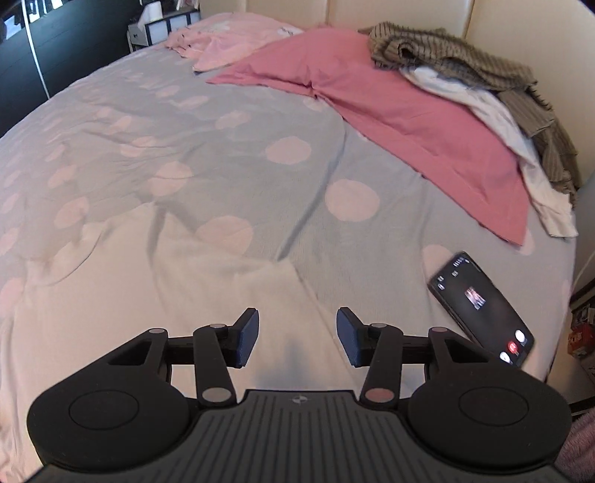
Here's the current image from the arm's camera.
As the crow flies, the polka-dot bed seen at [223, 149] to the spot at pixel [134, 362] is 0.397 m.
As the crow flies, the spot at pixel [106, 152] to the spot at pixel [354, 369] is 0.558 m.
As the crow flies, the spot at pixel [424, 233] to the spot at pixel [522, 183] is 0.263 m.
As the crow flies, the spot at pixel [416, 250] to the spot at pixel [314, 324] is 0.150 m.
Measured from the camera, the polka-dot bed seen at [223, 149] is 0.413 m away.
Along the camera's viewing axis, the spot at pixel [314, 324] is 0.255 m out.
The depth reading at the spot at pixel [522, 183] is 0.363 m.
